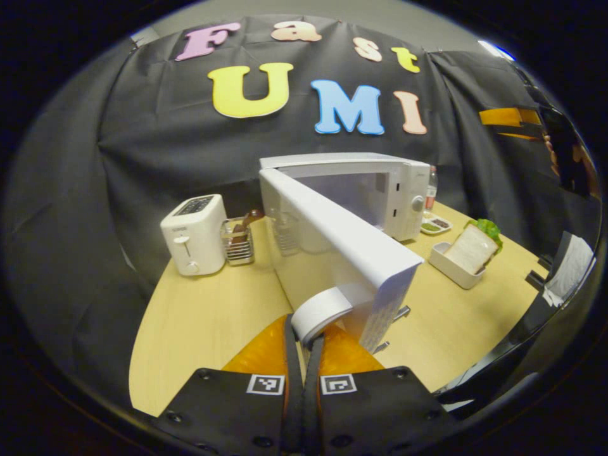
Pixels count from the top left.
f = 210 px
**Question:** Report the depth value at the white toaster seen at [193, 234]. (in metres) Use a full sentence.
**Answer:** Measured from the camera, the white toaster seen at [193, 234] is 0.420 m away.

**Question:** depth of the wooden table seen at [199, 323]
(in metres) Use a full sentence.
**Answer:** The camera sees the wooden table seen at [199, 323] at a depth of 0.330 m.

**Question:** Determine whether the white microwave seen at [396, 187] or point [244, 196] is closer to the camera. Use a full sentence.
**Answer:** Comparing the white microwave seen at [396, 187] with point [244, 196], the nearer to the camera is the white microwave seen at [396, 187].

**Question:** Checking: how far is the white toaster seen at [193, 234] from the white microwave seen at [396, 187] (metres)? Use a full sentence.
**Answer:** From the white toaster seen at [193, 234] to the white microwave seen at [396, 187] it is 0.535 m.

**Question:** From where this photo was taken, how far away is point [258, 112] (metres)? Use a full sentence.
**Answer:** Point [258, 112] sits 0.650 m from the camera.

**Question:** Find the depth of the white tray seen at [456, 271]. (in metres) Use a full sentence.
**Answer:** The distance from the camera to the white tray seen at [456, 271] is 0.386 m.

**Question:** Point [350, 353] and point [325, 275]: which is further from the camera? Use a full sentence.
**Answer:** Comparing point [350, 353] with point [325, 275], the object at greater depth is point [325, 275].

